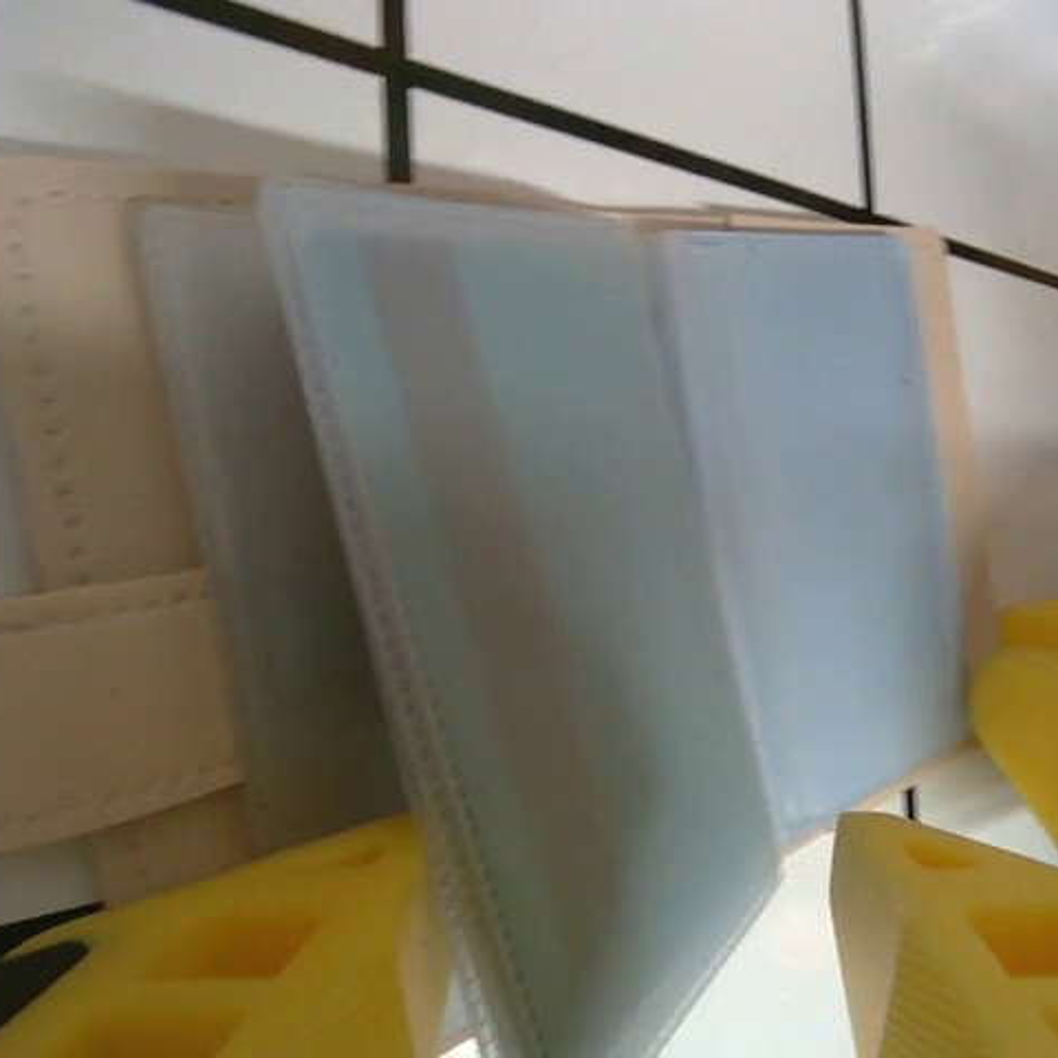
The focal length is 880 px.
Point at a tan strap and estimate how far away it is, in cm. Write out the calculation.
Pixel: (78, 695)
Edge pixels: (65, 588), (98, 826)
Span in the image = √((98 - 65)² + (826 - 588)²) = 240 px
Real span ≈ 2.4 cm
Depth = focal length × real span / span in the image = 880 × 2.4 / 240 = 8.8 cm
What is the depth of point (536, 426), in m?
0.10
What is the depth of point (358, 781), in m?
0.10
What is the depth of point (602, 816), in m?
0.10
